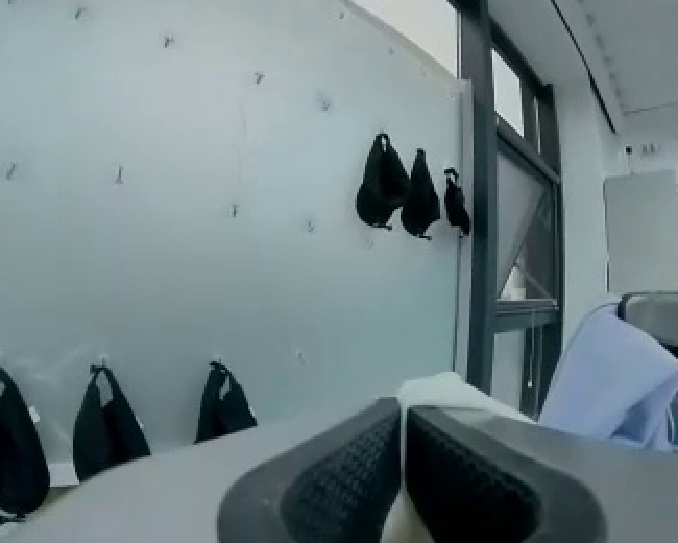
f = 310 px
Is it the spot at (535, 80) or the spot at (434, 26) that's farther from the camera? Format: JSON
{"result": "spot at (535, 80)"}
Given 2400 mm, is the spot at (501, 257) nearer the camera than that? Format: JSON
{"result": true}
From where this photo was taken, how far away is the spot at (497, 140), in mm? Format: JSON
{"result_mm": 1196}
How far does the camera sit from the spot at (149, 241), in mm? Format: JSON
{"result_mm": 558}
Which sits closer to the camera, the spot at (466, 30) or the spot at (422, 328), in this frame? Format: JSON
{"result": "spot at (422, 328)"}
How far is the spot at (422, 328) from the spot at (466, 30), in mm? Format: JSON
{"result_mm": 1328}
